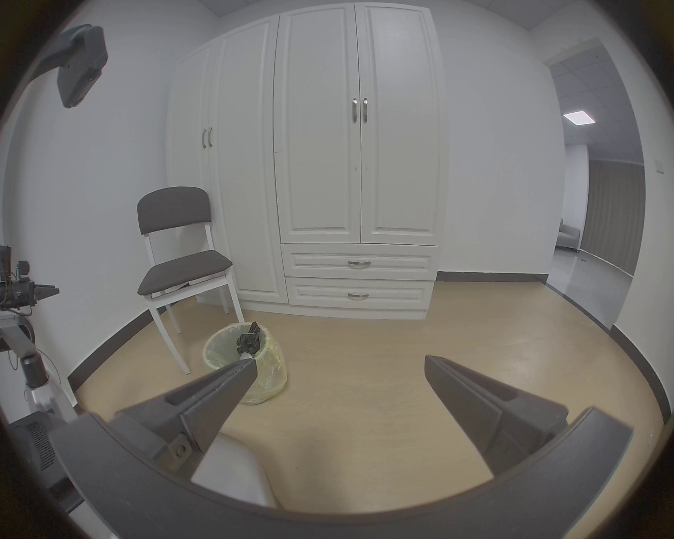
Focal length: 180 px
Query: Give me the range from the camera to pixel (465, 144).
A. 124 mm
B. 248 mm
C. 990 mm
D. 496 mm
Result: C
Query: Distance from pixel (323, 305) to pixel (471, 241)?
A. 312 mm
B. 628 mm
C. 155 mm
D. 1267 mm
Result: D
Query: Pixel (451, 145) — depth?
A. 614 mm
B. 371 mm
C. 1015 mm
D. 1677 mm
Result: C
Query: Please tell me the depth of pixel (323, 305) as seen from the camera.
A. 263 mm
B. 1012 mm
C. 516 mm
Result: B
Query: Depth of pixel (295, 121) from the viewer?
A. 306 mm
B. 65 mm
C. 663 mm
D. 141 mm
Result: C
